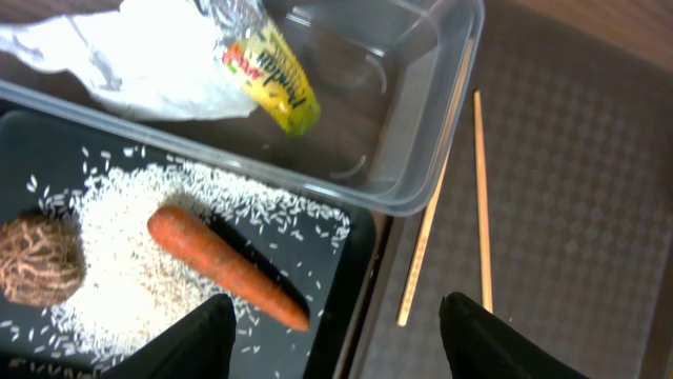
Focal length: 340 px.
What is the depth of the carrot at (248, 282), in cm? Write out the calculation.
Real size ≈ 13.2 cm
Endpoints: (152, 214), (308, 324)
Size in pixels = √((308 − 152)² + (324 − 214)²) = 191 px
Depth = focal length × real size ÷ size in pixels = 340 × 13.2 ÷ 191 = 23.5 cm
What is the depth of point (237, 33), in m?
0.214
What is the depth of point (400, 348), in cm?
27.7
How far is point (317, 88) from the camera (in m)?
0.264
